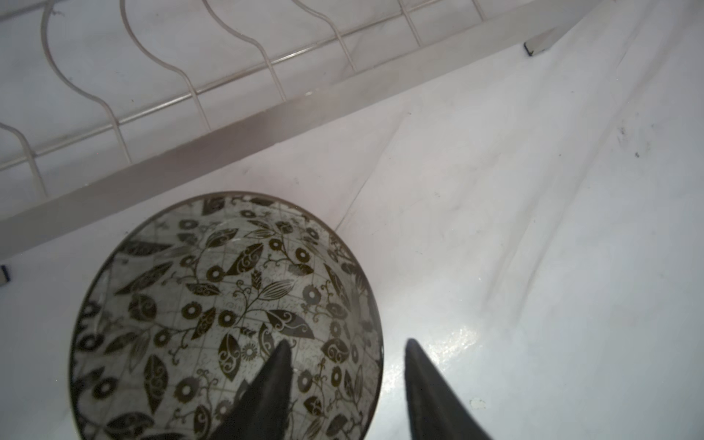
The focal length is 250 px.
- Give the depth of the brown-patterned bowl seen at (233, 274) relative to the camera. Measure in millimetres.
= 134
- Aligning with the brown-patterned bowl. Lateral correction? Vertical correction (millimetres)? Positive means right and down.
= -61, +0
